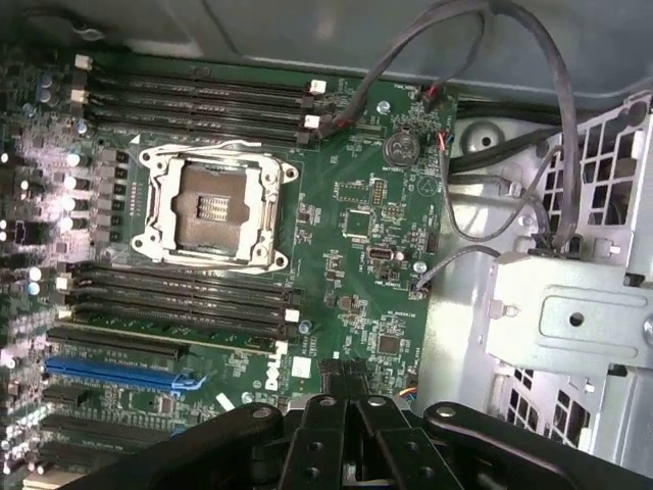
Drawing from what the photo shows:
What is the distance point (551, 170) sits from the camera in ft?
0.81

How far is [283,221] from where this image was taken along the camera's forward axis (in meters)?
0.26

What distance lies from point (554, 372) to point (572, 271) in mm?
45

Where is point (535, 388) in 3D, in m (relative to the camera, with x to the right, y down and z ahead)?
(0.121, 0.080, 0.231)

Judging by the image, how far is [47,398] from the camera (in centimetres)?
26.3

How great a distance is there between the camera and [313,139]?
0.783ft

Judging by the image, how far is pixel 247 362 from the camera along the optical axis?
0.862ft

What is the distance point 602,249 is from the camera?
18.4cm

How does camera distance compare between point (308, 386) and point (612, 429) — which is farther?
point (308, 386)

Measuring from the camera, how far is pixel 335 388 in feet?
0.42

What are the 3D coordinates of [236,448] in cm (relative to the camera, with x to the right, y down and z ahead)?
(-2.0, 4.5, 9.1)

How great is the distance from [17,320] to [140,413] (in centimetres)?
10.5

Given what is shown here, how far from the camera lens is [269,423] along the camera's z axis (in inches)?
3.77

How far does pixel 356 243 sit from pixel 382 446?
175 millimetres

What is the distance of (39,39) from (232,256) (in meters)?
0.18

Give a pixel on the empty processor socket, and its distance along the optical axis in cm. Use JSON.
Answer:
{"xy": [210, 204], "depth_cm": 25.5}

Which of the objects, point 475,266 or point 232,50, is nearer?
point 232,50
